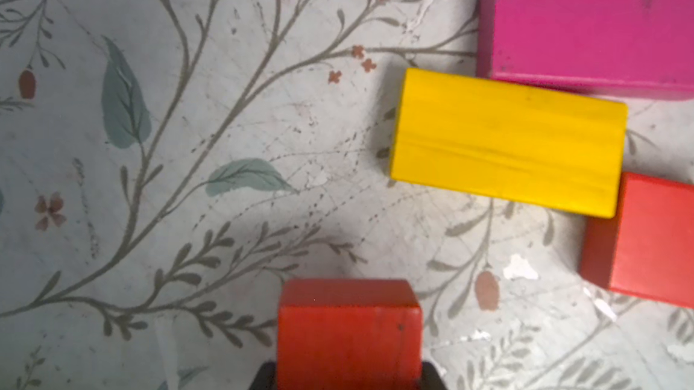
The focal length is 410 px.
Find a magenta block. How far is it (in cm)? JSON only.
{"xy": [603, 33], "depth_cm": 10.6}
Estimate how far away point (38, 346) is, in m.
0.12
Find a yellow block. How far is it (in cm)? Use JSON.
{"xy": [506, 140], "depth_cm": 10.6}
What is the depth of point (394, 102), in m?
0.12
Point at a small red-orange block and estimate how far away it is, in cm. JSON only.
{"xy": [667, 240], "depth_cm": 10.3}
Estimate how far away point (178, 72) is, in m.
0.12
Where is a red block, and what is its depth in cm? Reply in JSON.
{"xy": [346, 343], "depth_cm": 7.8}
